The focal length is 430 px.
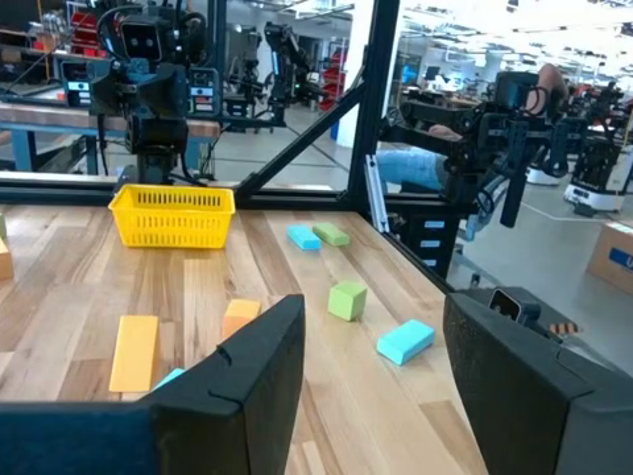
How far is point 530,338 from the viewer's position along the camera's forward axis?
76mm

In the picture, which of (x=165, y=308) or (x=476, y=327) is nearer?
(x=476, y=327)

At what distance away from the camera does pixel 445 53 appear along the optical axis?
151.12 inches

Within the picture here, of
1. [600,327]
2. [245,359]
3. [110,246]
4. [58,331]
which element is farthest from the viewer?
[600,327]

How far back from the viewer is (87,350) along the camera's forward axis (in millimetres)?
371

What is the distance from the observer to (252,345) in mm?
76

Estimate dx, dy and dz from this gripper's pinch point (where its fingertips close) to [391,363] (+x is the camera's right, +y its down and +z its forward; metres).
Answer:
(0.053, 0.098, 0.288)

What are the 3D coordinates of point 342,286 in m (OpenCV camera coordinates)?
(0.029, 0.054, 0.467)

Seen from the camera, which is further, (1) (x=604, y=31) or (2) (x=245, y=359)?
(1) (x=604, y=31)

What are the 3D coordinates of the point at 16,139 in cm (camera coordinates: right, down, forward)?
(-108.3, -35.5, 160.2)

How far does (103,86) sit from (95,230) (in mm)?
201

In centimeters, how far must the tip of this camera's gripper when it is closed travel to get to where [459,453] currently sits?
25.9

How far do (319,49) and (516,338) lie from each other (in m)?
4.159

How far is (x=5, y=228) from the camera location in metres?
0.556

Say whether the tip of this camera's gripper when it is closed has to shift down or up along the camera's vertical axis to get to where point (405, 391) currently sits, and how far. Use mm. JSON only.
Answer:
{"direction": "down", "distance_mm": 113}

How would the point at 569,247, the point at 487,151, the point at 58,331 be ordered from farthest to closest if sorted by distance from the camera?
1. the point at 569,247
2. the point at 487,151
3. the point at 58,331

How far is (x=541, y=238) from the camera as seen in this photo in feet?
11.512

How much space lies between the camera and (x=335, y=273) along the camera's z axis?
22.18 inches

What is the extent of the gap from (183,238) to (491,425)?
54.0 centimetres

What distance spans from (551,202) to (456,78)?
1.777 meters

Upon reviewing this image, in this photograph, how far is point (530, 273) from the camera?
2829 millimetres

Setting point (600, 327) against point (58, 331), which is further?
point (600, 327)

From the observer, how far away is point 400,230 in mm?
862

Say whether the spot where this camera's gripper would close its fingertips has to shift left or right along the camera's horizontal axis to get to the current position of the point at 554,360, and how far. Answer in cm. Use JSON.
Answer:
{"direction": "right", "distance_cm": 2.2}

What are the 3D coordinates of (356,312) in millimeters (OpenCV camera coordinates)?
(44, 81, 463)

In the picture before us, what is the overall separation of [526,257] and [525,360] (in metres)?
3.375

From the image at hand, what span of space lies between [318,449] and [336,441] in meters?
0.016
